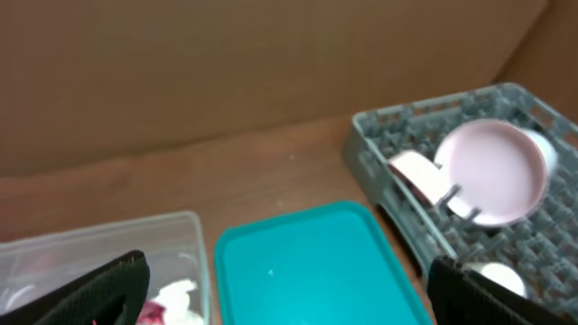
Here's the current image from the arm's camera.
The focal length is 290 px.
What's the remaining forward stroke to the small crumpled white tissue at <176, 295> (mm)? A rough figure will do. -> 222
How much higher or lower than the tool line is the small crumpled white tissue at <176, 295>, as seen by the wrist camera (mm)? A rough figure will do. Use signs: + is down. -> 284
gripper to the small crumpled white tissue at <176, 295>: go left or go right? -> left
